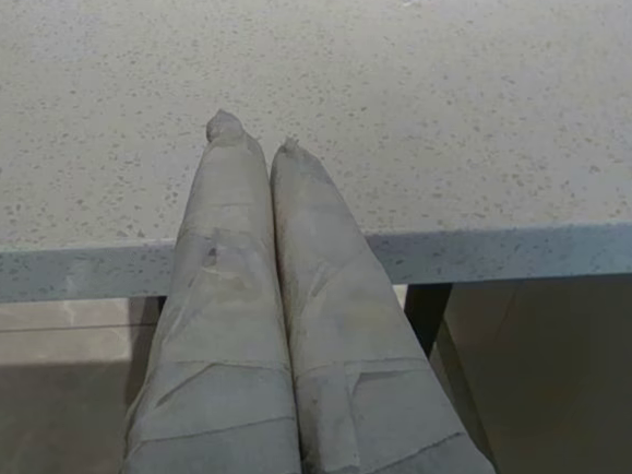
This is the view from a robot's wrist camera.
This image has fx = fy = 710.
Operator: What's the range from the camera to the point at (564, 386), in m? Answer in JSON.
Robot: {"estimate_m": 0.914}
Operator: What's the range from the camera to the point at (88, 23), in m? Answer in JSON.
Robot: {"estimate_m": 0.414}
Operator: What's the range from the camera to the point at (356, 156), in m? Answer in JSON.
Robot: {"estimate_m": 0.360}
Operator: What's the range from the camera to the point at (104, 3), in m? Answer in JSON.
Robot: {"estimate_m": 0.432}
